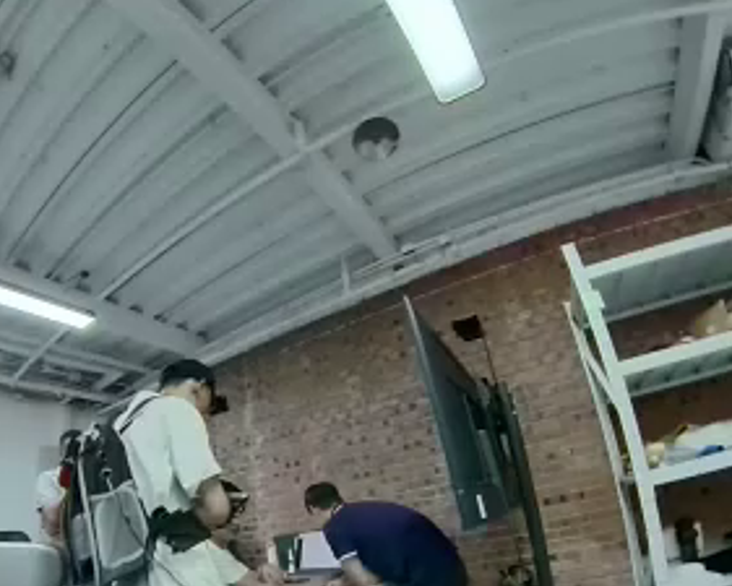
Distance from camera to the point at (x=334, y=157): does it exceed 1.6m? Yes or no?
=> Yes.
Is a brick wall in the frame? Yes or no?
=> Yes.
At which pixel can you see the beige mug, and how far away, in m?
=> I don't see any beige mug in this image.
